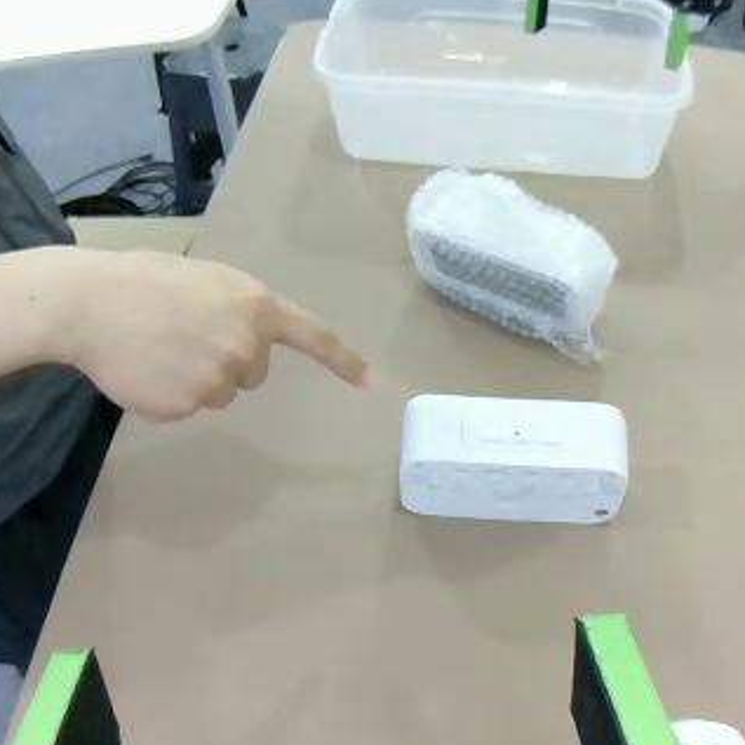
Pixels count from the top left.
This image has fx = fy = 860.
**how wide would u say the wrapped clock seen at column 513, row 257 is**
0.096 m

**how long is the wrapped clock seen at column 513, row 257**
0.155 m

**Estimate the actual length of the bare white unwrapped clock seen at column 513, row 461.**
0.131 m

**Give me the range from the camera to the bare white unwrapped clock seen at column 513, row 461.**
0.479 m

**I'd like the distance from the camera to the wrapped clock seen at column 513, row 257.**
0.572 m

